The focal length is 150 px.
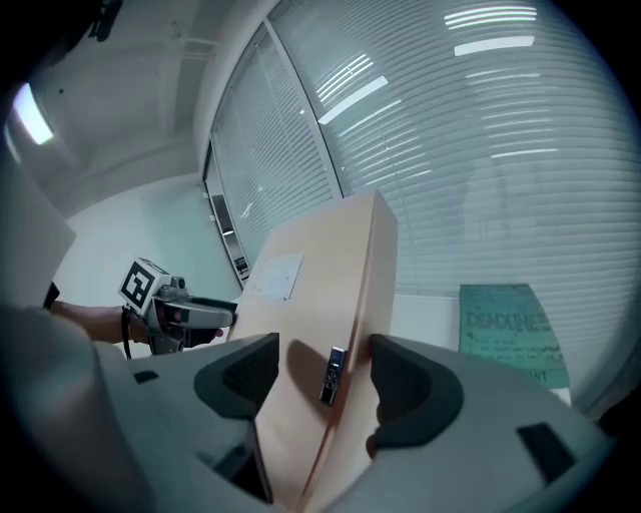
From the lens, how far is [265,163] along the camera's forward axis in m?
0.65

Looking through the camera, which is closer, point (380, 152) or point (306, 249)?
point (306, 249)

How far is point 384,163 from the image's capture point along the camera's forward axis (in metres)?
0.33

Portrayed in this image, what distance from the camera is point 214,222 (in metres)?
1.82

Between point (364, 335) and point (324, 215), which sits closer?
point (364, 335)

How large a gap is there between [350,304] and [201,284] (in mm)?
2231

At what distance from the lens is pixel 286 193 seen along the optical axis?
24.48 inches

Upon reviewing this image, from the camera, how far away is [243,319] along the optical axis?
156 millimetres

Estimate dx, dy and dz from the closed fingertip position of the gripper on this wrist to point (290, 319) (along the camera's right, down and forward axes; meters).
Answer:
(-0.017, -0.003, 0.008)

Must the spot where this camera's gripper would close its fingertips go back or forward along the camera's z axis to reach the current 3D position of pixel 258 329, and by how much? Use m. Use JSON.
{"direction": "forward", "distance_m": 0.022}

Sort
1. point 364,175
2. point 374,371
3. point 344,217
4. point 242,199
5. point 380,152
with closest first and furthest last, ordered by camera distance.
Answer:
point 374,371 < point 344,217 < point 380,152 < point 364,175 < point 242,199

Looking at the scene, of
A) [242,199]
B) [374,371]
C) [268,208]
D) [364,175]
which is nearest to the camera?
[374,371]

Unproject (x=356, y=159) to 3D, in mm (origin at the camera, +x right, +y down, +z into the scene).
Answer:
(97, -271, 375)

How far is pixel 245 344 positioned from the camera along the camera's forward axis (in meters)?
0.07

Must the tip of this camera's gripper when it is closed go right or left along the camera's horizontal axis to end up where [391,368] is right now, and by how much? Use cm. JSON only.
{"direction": "right", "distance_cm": 4.5}

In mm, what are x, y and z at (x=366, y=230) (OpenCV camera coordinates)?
(33, -19, 108)

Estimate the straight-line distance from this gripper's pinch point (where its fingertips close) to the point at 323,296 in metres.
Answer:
0.03

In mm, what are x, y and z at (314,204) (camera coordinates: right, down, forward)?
(-24, -191, 542)

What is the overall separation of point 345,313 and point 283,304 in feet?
0.19

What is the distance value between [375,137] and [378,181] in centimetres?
11.7

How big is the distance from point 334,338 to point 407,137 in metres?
0.42

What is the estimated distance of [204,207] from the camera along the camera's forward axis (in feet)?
5.67

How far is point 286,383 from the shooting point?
0.10m

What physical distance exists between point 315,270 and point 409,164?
0.35m

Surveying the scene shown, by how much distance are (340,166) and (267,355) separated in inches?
18.83

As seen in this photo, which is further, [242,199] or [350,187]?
[242,199]

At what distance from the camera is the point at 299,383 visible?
90 mm
